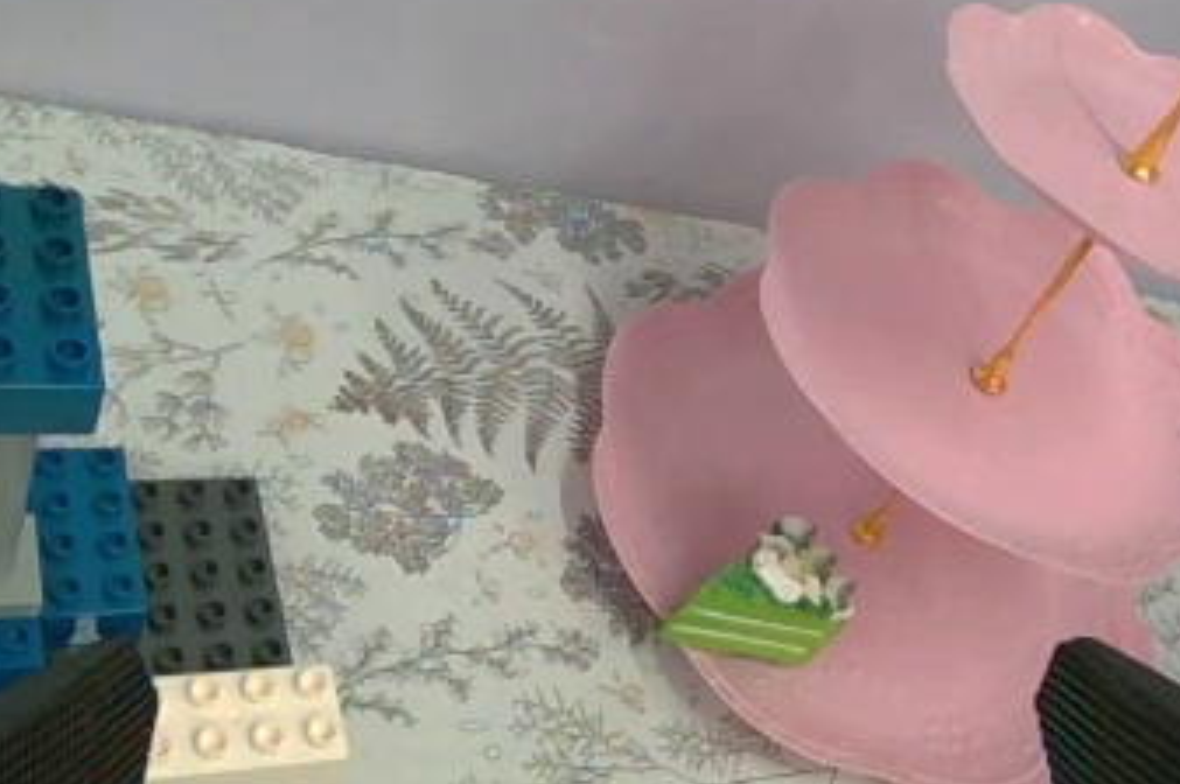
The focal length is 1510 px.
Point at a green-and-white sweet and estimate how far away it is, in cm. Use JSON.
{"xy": [765, 610], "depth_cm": 54.6}
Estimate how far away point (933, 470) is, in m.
0.513
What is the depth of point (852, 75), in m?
0.681
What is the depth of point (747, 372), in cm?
66.2
